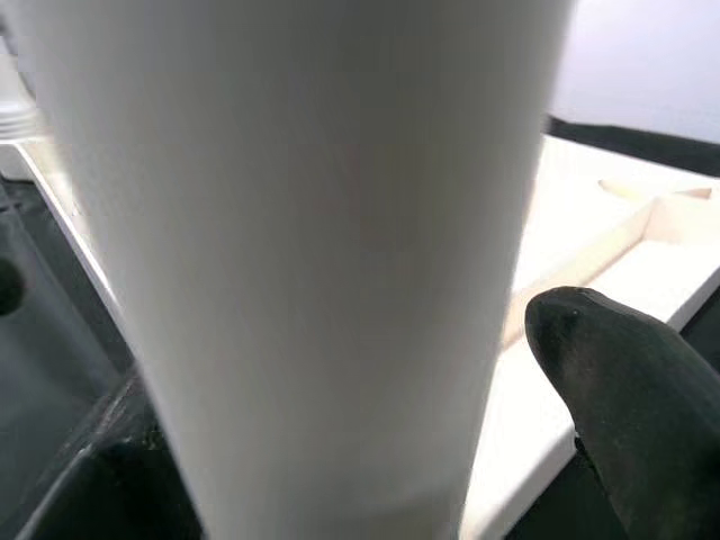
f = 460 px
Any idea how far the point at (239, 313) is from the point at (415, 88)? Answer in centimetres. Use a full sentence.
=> The real-world distance between the point at (239, 313) and the point at (415, 88) is approximately 3.0 cm.
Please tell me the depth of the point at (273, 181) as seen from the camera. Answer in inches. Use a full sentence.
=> Looking through the camera, the point at (273, 181) is about 1.8 in away.
